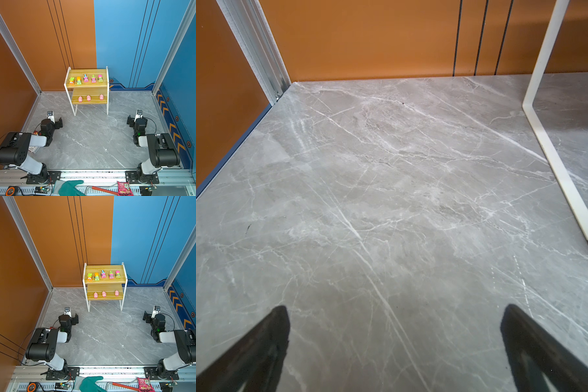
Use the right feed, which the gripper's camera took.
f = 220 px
Right now, the white shelf leg at (567, 176) is 8.4 in from the gripper tips.
